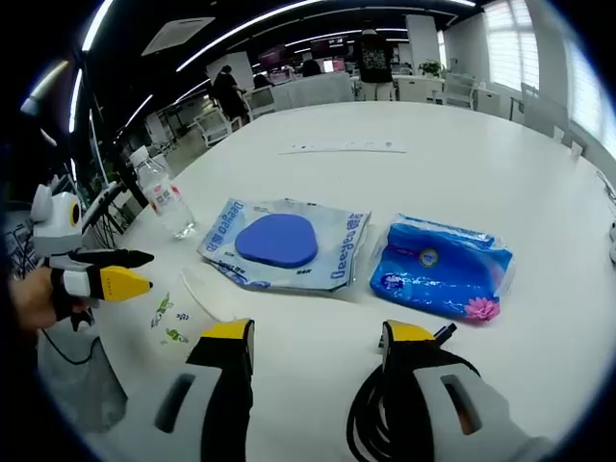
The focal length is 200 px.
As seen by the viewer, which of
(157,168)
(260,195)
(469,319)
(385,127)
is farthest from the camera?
(385,127)

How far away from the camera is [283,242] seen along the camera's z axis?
0.733ft

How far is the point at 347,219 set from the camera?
22.2 centimetres

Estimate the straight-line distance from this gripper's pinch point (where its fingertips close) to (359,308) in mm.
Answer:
47

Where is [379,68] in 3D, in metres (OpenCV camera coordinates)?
(0.741, -1.973, 1.730)

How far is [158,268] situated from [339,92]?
1.08 m

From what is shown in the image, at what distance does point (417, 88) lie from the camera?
6.611 feet

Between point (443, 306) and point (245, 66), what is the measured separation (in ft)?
18.75

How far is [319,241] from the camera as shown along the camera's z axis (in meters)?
0.21

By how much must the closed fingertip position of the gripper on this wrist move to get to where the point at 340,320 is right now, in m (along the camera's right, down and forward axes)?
(0.008, 0.019, 0.034)

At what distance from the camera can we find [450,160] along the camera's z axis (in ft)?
0.99

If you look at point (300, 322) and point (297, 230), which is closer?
point (300, 322)

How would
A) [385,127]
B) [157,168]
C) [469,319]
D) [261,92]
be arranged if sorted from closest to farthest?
[469,319] → [157,168] → [385,127] → [261,92]

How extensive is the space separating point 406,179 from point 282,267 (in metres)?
0.22

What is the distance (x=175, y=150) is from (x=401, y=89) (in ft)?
15.75

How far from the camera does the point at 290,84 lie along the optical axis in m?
0.89

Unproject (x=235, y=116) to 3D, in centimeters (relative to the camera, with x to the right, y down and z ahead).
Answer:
(-127.8, -182.3, 258.0)

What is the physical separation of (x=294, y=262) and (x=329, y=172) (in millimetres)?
194

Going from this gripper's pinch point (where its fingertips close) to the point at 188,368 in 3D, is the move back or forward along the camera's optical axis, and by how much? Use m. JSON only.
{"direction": "back", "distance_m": 0.070}

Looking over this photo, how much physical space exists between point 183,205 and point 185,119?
5.47m

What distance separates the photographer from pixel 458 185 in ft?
0.82

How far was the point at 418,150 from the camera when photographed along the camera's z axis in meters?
0.34

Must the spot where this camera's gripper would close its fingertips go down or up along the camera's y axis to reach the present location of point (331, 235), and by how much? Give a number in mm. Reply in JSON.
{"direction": "up", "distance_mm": 54}

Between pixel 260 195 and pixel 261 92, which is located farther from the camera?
pixel 261 92

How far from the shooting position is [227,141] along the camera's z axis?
709 mm

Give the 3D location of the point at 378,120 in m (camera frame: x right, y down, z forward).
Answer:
(0.180, -0.333, 0.509)
